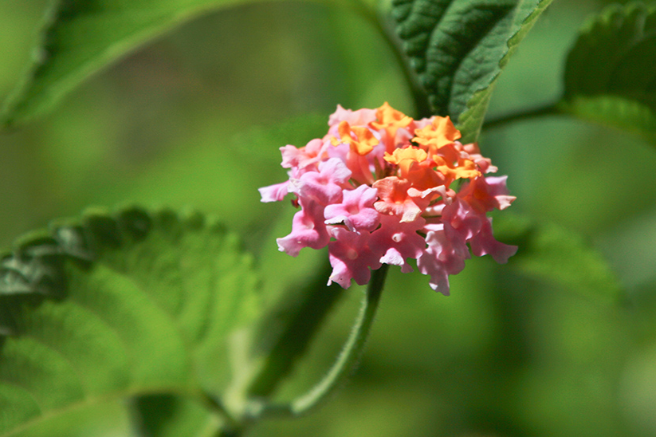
Which of the hairy stem at (x=339, y=365) and the green leaf at (x=558, y=257) is at the greater distance from the camera?
Options: the green leaf | the hairy stem
Answer: the green leaf
the depth at the spot at (x=648, y=111)?
Options: 90 millimetres | 142 millimetres | 225 millimetres | 355 millimetres
Answer: 142 millimetres
i need the depth for the spot at (x=61, y=302)
Options: 76 millimetres | 497 millimetres | 142 millimetres | 266 millimetres
Answer: 142 millimetres
Tell me the distance from the viewpoint to the spot at (x=642, y=85).
Options: 142 millimetres | 293 millimetres
Answer: 142 millimetres
From the camera, how far is the spot at (x=120, y=297)?
Options: 209 millimetres | 298 millimetres | 102 millimetres | 146 millimetres
Answer: 146 millimetres
